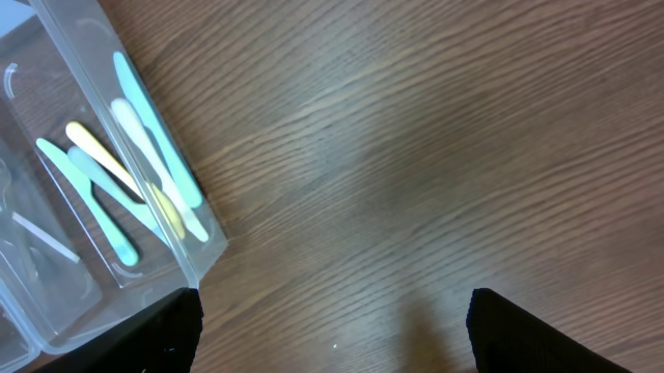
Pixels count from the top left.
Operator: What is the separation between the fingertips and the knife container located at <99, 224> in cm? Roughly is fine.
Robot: 40 cm
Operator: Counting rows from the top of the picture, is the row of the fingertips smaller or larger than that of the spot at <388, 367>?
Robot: smaller
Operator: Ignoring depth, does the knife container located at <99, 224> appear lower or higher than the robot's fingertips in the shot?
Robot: higher
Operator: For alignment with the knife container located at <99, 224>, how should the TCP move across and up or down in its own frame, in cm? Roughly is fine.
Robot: 27 cm to the left and 13 cm down
